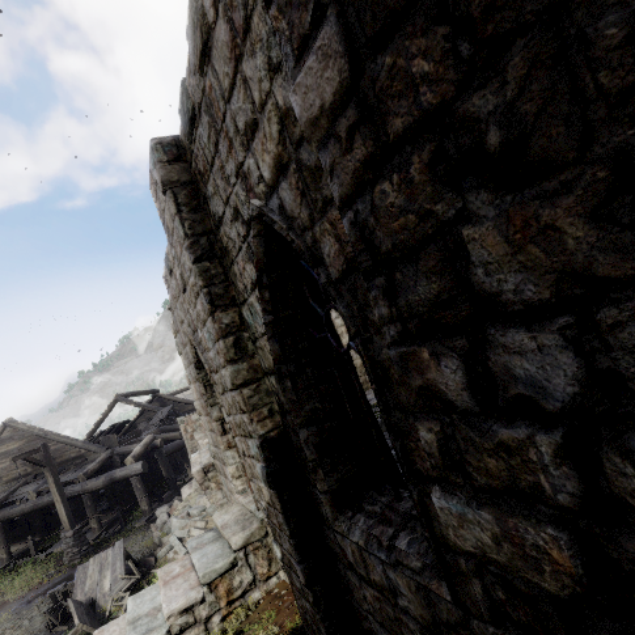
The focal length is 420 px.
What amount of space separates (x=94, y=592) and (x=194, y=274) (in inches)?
442

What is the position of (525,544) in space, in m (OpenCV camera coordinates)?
(0.75, 0.82, 1.41)

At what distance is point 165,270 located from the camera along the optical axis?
1042 cm

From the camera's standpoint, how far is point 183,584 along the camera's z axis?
843cm

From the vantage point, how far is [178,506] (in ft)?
56.2

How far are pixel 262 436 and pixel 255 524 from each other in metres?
4.40

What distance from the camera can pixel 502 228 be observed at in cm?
120

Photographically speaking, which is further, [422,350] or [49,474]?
[49,474]

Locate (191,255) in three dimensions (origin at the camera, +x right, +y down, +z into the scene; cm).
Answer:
(-156, -76, 547)

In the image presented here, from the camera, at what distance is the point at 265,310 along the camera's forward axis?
4.53 metres

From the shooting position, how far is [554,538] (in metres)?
1.28

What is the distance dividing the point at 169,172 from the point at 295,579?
5.67 meters

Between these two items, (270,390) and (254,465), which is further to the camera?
(254,465)

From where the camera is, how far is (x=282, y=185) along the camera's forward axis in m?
3.31

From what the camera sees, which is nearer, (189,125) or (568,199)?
(568,199)

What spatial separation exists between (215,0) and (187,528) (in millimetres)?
14393

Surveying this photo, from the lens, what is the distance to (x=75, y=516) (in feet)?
71.0

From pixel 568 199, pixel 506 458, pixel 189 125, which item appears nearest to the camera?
pixel 568 199

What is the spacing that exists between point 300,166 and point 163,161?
130 inches

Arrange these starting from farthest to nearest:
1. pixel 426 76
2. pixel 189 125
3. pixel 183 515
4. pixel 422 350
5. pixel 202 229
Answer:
pixel 183 515 > pixel 202 229 > pixel 189 125 > pixel 422 350 > pixel 426 76

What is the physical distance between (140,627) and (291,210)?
8.74 m

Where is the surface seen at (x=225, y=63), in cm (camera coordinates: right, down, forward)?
(-73, -207, 363)

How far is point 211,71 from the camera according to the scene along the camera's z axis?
13.0 ft
